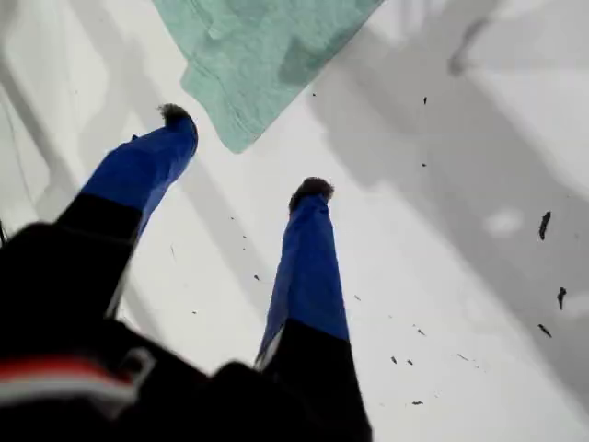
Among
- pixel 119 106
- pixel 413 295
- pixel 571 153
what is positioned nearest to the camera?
pixel 571 153

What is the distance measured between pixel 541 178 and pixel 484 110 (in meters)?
0.03

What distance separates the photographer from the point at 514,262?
0.560 feet

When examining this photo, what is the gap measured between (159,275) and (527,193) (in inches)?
10.48

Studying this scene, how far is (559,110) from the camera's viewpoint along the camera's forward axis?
14.1 centimetres

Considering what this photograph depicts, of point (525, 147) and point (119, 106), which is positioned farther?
point (119, 106)

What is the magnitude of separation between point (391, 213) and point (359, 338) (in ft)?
0.26

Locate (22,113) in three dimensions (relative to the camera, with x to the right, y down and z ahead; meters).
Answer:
(-0.215, -0.086, 0.363)

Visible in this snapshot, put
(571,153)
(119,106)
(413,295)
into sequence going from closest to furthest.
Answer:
(571,153)
(413,295)
(119,106)

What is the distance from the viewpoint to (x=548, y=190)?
153mm

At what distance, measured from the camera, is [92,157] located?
32.8 cm

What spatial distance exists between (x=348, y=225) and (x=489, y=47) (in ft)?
0.31

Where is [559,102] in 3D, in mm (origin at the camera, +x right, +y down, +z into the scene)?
(82, -36, 140)

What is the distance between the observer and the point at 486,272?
17.9 cm

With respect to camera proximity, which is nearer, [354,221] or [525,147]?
[525,147]

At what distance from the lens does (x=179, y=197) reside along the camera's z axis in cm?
28.6

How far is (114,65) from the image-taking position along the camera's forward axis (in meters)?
0.27

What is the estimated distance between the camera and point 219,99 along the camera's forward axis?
228 millimetres

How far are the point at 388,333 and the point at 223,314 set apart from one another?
130mm

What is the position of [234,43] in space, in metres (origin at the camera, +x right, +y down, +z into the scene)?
(-0.026, -0.081, 0.208)

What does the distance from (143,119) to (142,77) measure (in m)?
0.03

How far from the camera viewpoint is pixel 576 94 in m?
0.14
